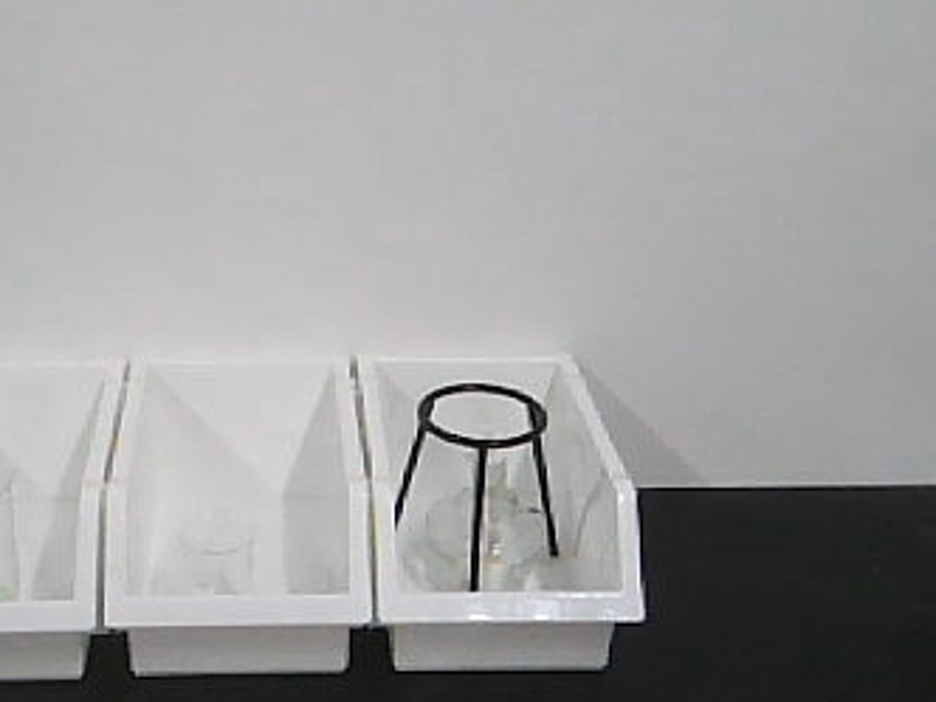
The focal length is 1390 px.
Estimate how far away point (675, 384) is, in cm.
99.7
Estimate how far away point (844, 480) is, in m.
1.041
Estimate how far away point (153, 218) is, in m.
0.938
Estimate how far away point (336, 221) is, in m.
0.943
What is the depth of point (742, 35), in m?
0.903
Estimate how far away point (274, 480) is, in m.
1.008
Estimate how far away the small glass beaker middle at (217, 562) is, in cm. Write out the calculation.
Opposite edges: (179, 562), (255, 562)
Physical size ≈ 5.2 cm
Size in the image = 255 − 179 = 76 px
Distance = focal length × physical size / size in the image = 1390 × 5.2 / 76 = 95.1 cm
